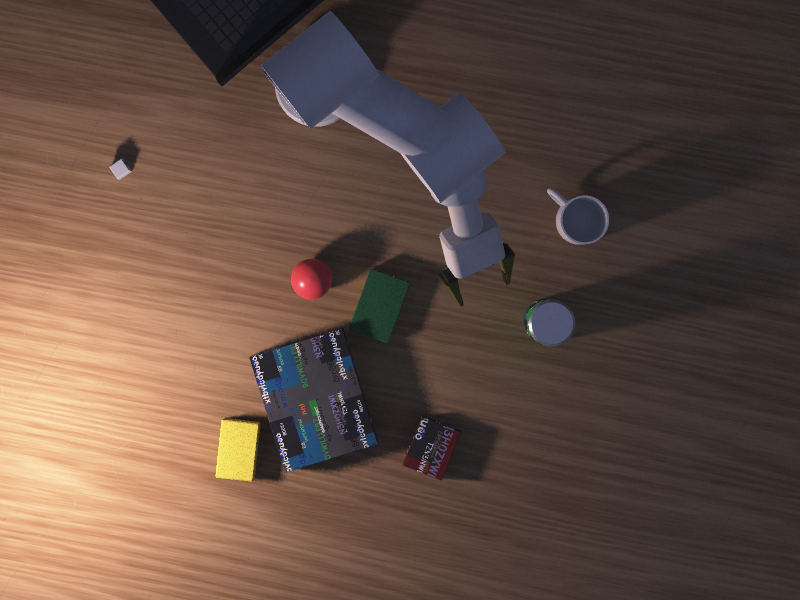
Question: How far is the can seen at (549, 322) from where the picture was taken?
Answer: Around 2.56 m.

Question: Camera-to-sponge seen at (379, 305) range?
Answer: About 2.64 m.

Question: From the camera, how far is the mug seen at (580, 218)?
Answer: The mug seen at (580, 218) sits about 2.67 m away.

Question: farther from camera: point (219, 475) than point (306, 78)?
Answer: Yes

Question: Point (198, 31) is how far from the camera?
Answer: The depth is 2.65 m.

